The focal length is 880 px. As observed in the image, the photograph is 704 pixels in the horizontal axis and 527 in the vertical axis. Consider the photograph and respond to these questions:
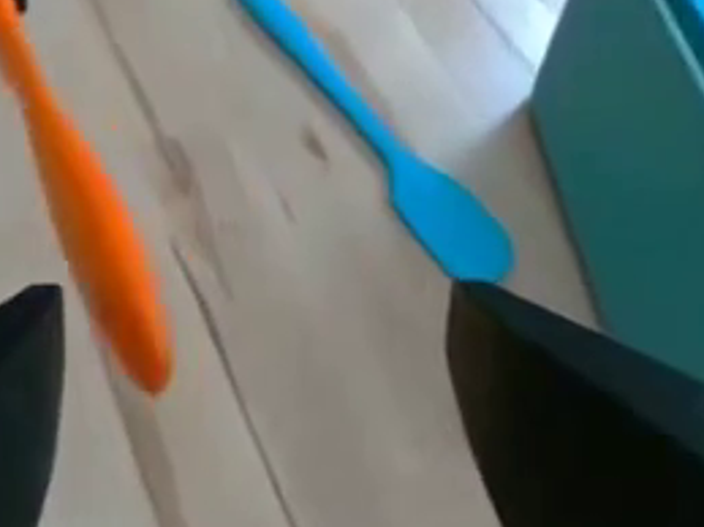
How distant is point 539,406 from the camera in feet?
0.303

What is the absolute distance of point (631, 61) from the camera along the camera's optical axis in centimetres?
36.5

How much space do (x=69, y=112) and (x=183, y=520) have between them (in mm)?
189

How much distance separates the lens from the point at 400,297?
384 millimetres

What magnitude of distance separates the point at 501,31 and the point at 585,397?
444 mm

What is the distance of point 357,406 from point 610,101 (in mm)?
164

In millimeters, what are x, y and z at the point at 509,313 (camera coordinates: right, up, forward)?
(17, -5, 102)

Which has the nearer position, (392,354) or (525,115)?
(392,354)

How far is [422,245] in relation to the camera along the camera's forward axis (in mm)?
402

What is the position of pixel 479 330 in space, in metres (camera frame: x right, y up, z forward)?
(0.014, -0.007, 0.104)

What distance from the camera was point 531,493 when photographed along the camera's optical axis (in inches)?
3.75

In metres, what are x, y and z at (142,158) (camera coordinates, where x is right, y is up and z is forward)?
(-0.093, 0.047, 0.384)

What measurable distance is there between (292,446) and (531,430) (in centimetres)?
24.8

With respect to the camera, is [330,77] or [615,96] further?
[330,77]

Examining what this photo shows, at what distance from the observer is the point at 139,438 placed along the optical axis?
1.040 feet

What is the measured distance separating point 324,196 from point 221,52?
97 mm

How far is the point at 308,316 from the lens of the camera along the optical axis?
366mm

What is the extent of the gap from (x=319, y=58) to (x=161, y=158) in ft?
0.342

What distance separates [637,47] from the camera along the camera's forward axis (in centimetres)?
36.0

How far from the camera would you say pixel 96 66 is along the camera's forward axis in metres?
0.405

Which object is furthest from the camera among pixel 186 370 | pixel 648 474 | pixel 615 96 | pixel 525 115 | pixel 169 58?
pixel 525 115

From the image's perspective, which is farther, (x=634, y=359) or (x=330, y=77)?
(x=330, y=77)

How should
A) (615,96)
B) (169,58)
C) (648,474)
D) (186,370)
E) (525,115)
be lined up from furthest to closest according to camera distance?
1. (525,115)
2. (169,58)
3. (615,96)
4. (186,370)
5. (648,474)
